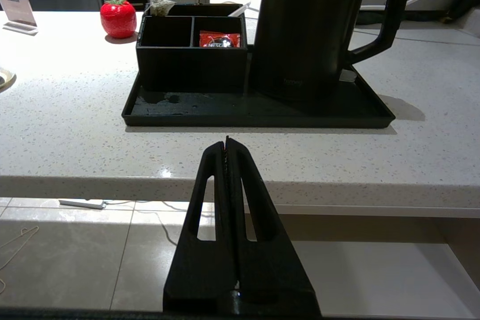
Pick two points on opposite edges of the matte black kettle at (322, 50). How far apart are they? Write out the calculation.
Real size ≈ 17.6 cm
Opposite edges: (254, 50), (384, 50)
Apparent size = 384 − 254 = 130 px
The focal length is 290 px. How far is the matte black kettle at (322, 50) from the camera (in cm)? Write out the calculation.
Depth = focal length × real size ÷ apparent size = 290 × 17.6 ÷ 130 = 39.3 cm
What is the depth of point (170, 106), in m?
0.406
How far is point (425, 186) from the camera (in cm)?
30.8
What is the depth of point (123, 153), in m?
0.337
